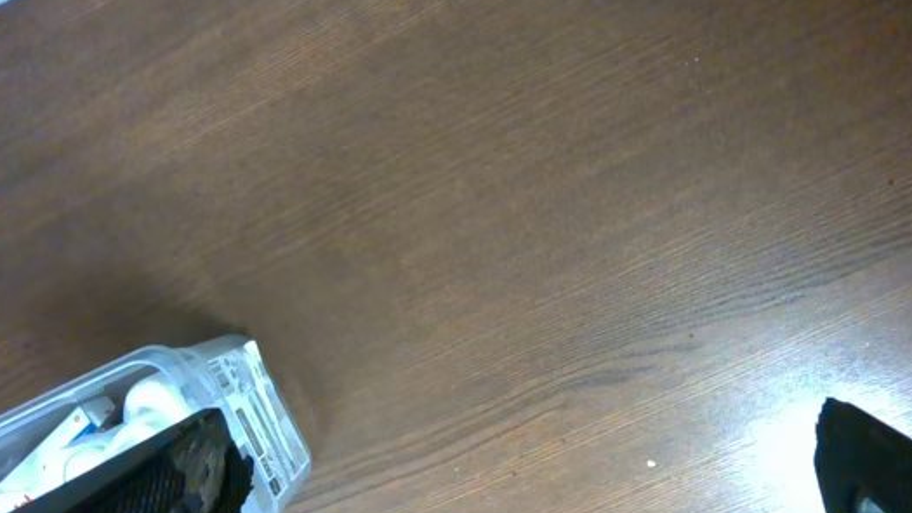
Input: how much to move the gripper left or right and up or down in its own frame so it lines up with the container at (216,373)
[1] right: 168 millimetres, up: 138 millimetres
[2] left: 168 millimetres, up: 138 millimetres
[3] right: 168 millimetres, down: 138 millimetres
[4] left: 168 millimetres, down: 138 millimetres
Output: 4
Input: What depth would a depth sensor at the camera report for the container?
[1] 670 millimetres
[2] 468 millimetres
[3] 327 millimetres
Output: 3
